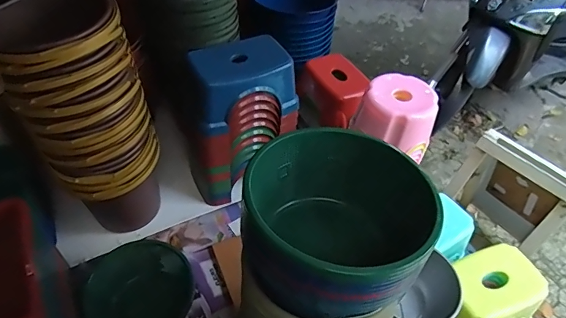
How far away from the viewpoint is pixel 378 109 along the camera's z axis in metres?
1.02

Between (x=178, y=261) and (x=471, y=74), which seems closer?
(x=178, y=261)

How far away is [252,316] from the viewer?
99.7cm

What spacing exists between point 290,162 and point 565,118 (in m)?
2.17

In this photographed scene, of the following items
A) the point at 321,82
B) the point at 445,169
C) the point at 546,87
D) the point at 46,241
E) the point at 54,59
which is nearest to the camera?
the point at 54,59

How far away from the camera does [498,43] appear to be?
5.771 feet

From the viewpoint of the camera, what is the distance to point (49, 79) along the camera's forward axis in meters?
0.72

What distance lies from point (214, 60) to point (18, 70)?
43.2 cm

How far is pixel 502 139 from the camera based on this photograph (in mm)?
1345

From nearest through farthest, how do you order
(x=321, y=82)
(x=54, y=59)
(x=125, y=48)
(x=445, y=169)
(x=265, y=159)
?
(x=265, y=159) < (x=54, y=59) < (x=125, y=48) < (x=321, y=82) < (x=445, y=169)

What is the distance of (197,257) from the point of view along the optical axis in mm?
1147

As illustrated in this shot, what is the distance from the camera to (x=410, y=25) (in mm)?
2719

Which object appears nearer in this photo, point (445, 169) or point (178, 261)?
point (178, 261)

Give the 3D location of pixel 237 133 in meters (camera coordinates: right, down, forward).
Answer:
(-0.119, -0.067, 1.062)

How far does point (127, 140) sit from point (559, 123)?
220.3 cm

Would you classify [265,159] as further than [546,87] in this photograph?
No

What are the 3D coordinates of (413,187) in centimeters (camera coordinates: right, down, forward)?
(18.5, 4.0, 59.3)

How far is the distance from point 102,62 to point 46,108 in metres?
0.14

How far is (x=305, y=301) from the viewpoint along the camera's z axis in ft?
1.81

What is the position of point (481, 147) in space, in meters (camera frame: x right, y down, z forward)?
(0.630, -0.036, 1.346)

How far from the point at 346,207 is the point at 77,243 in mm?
782

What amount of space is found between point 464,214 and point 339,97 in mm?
472

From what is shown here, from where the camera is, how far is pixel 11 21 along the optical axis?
0.80 meters
